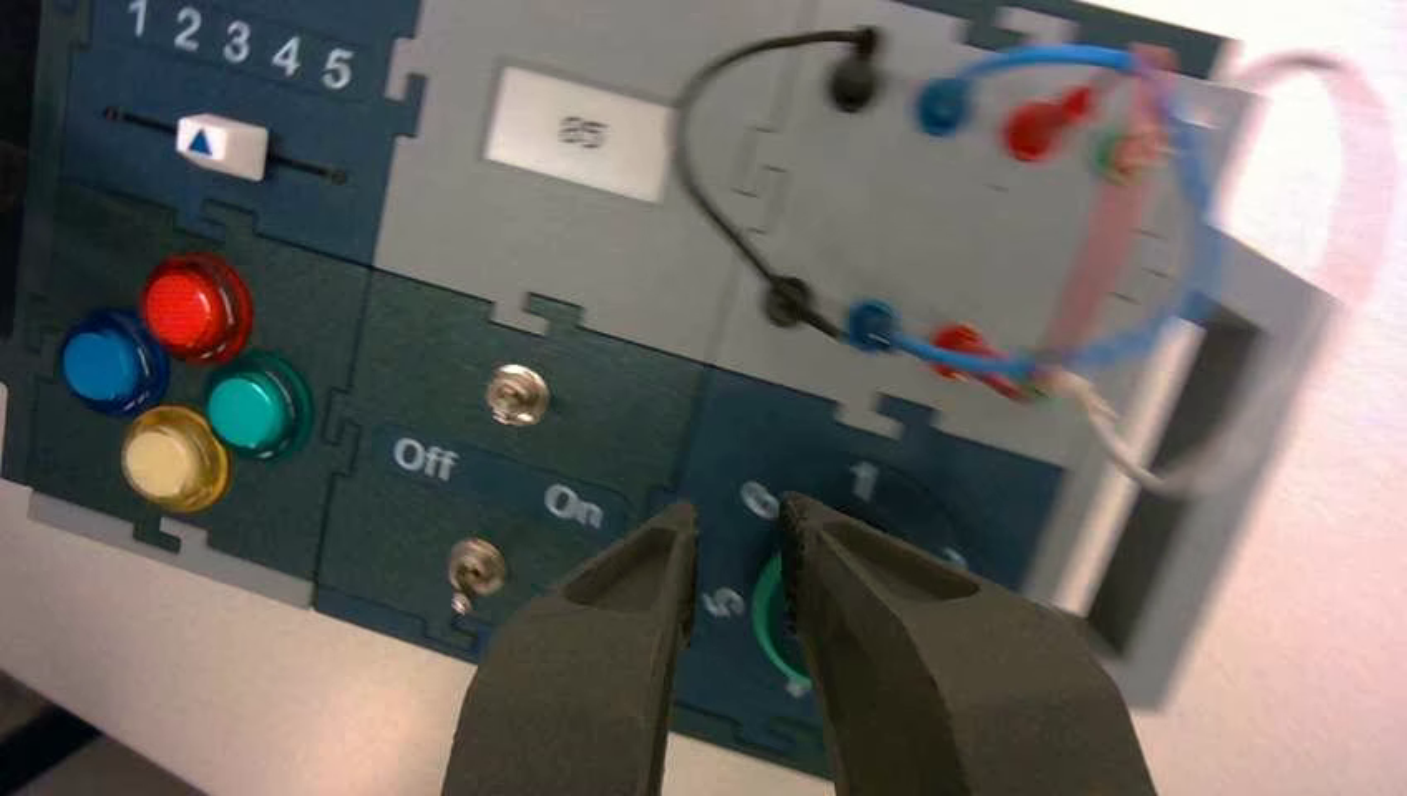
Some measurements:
In real life, the one that is shorter in length out of the white label plate near (578, 133) and the switch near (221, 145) is the switch.
direction to move the switch to reach the white label plate near (578, 133), left or right: right
